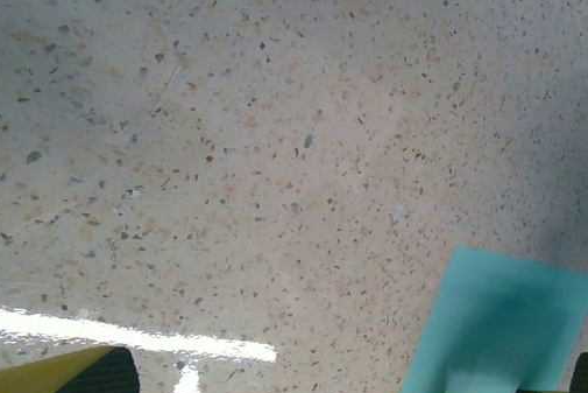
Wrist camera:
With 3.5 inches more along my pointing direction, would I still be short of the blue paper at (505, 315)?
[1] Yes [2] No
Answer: [1] Yes
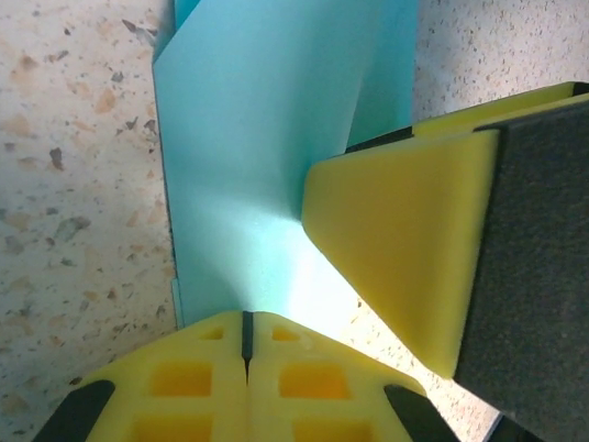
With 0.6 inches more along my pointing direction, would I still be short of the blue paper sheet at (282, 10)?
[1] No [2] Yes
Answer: [2] Yes
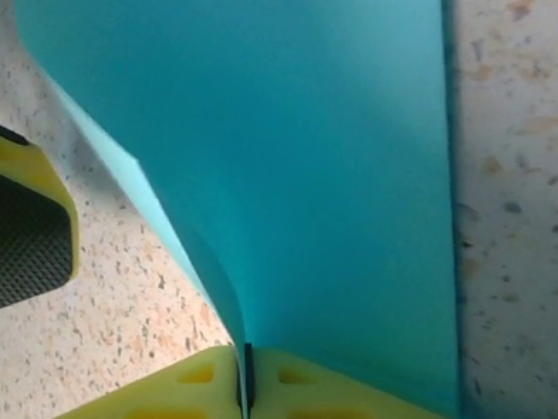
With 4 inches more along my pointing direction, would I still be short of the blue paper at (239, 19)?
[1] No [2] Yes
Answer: [1] No
